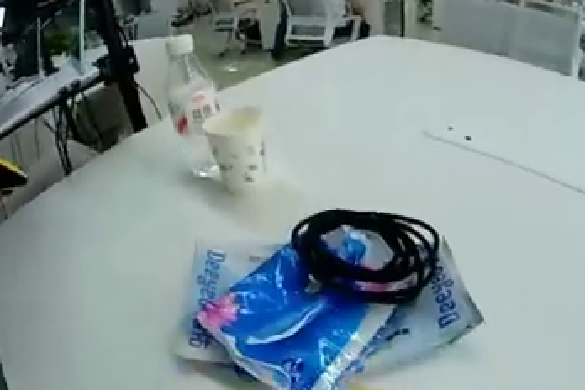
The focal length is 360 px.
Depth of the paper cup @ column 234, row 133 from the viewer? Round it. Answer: 37 centimeters
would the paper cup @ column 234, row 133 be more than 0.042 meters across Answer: yes
